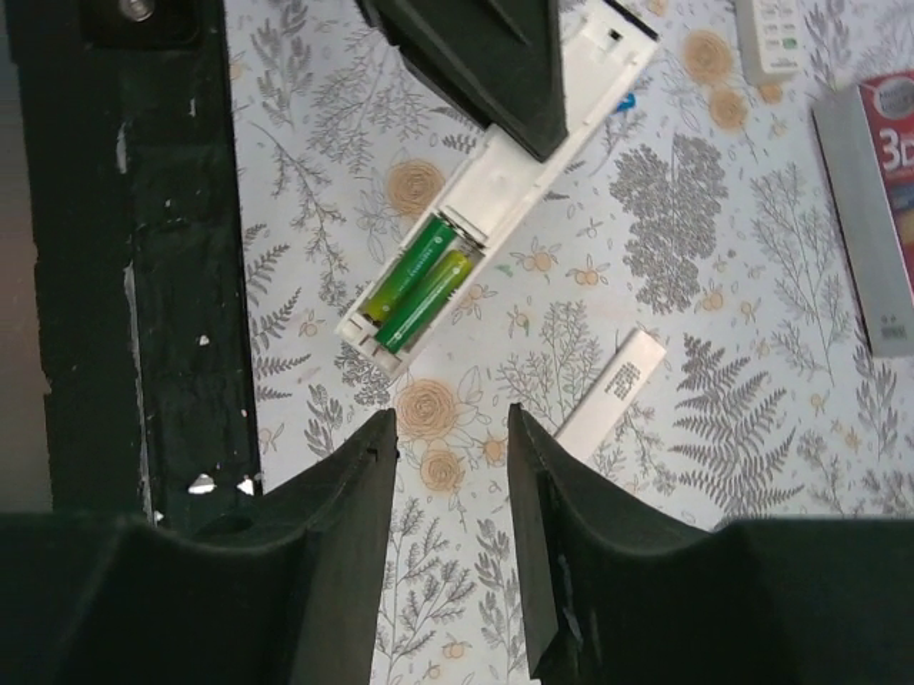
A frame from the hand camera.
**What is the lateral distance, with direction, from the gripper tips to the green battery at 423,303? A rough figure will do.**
left 1 cm

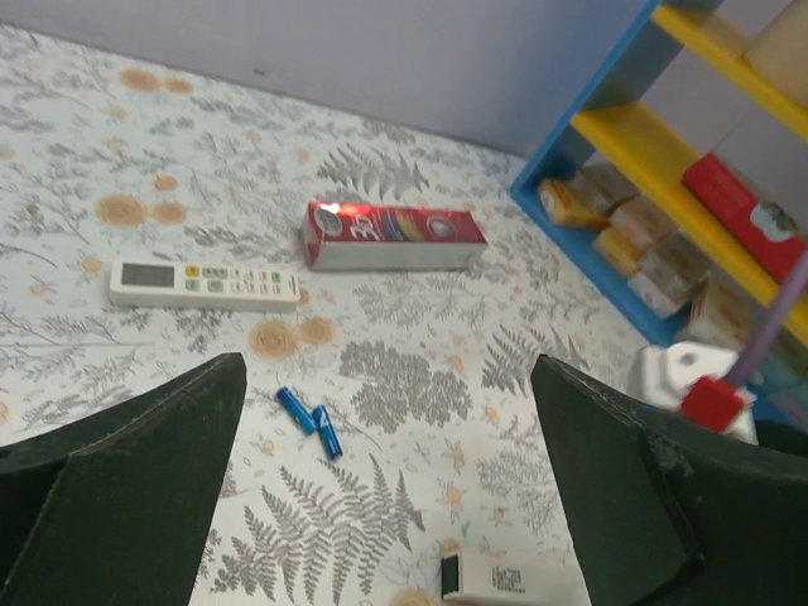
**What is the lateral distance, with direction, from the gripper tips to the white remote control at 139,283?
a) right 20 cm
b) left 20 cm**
b

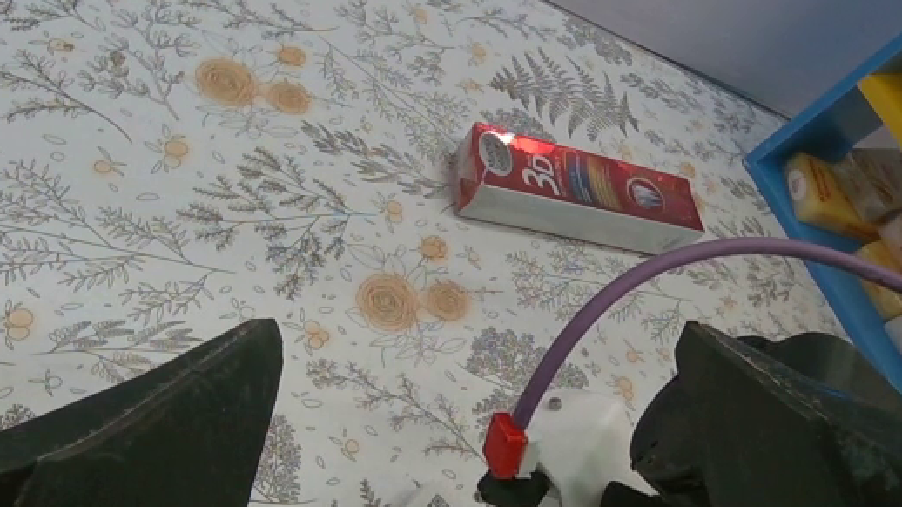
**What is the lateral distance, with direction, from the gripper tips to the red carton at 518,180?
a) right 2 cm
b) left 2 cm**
a

